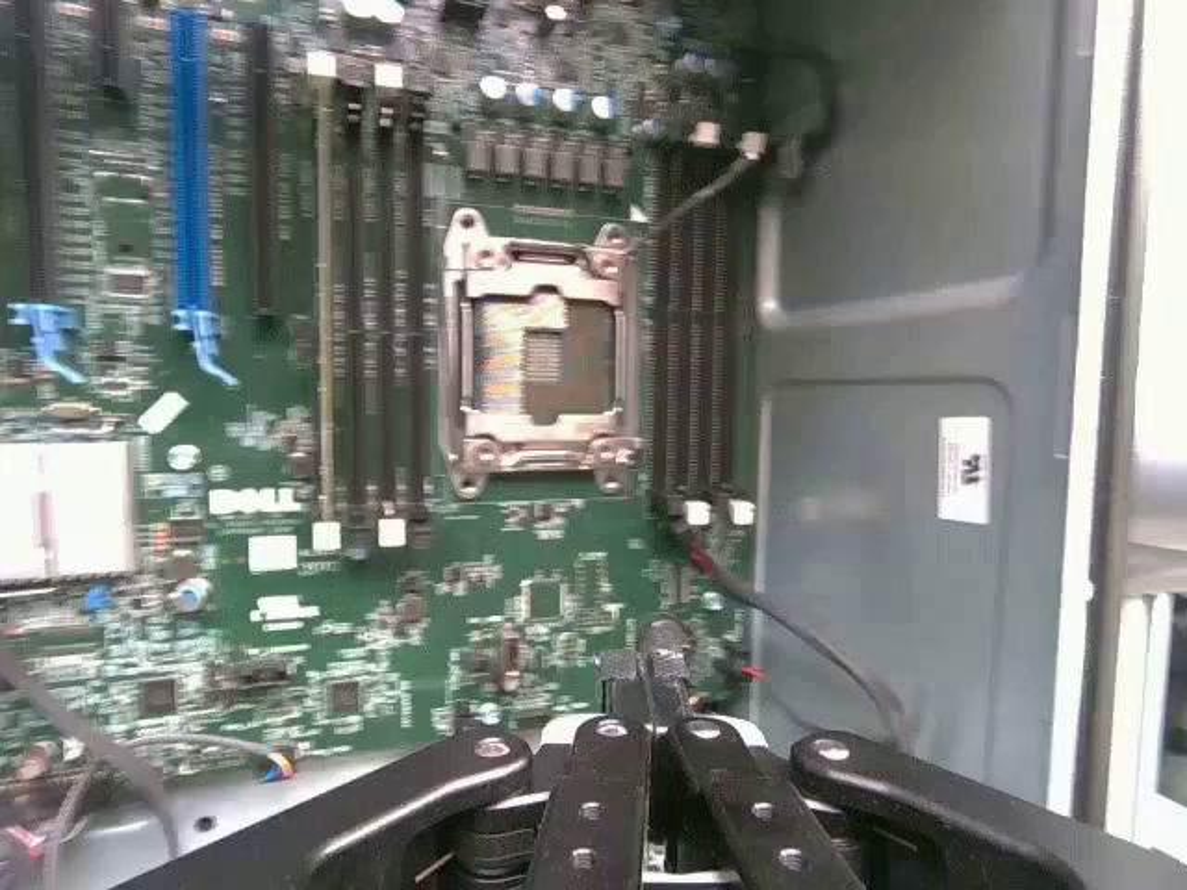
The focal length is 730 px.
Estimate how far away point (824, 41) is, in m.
0.26
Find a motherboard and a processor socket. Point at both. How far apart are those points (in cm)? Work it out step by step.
Motherboard: at (364, 379), depth ~ 25.9 cm
Processor socket: at (538, 379), depth ~ 26.5 cm
Difference in the image plane ~ 6.2 cm
Depth difference = 26.5 - 25.9 = 0.6 cm
Total distance = sqrt(difference in the image plane**2 + depth difference**2) = sqrt(6.2**2 + 0.6**2) = 6.2 cm
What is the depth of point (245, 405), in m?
0.26
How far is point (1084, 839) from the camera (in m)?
0.08
